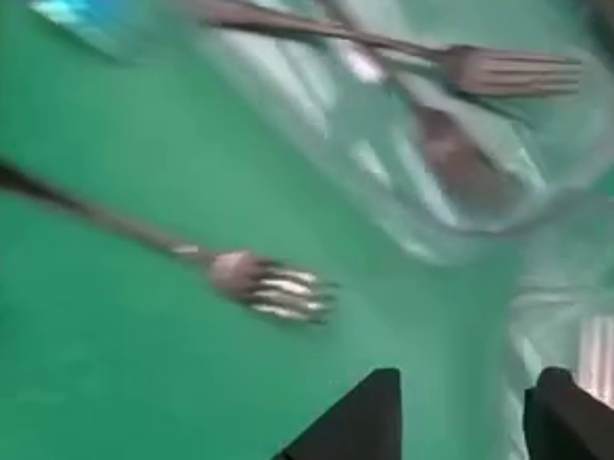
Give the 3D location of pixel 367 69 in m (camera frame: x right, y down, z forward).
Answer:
(0.033, -0.083, 0.359)

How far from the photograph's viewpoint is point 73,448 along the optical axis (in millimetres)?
317

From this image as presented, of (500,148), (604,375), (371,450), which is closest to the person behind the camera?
(371,450)

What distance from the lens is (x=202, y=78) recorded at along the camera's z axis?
0.37 m

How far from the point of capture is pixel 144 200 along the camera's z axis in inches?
13.78

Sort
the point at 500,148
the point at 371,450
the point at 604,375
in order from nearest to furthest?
the point at 371,450, the point at 604,375, the point at 500,148

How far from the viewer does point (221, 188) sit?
0.35 meters

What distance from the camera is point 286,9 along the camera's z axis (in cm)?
37.3

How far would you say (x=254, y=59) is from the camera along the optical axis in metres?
0.37

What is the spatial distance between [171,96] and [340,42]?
0.09m

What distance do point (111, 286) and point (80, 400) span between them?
0.06 meters

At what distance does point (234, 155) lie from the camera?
0.35 metres

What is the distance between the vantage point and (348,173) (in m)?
0.34

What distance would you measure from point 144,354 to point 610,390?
0.726 ft

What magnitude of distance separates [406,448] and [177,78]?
0.22m

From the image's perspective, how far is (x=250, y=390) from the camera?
31.8cm

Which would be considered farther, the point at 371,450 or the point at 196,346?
the point at 196,346

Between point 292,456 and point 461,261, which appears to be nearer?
point 292,456

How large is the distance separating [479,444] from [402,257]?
3.84 inches

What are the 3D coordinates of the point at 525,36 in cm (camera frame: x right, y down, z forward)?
(11.9, -10.5, 36.1)

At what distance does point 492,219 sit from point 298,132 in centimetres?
10.8

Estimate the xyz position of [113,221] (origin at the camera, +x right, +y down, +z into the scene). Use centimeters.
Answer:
(-9.3, -0.3, 34.7)

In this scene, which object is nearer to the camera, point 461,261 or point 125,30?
point 461,261
